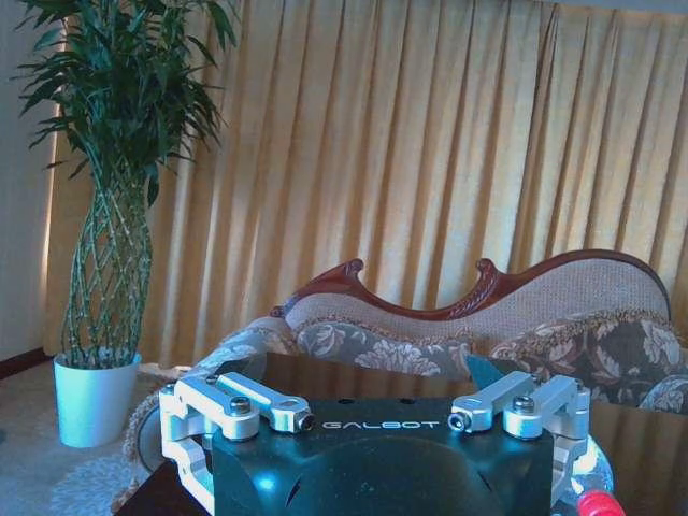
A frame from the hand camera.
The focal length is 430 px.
Point [202, 188] is how far from point [20, 303] in feet? A rough figure will do.

4

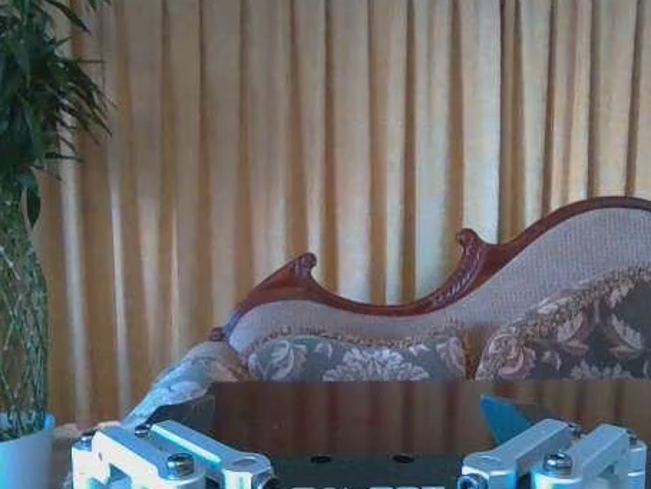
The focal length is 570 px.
Point [175, 274] is how far from point [253, 7] in feet? A rough figure will do.

4

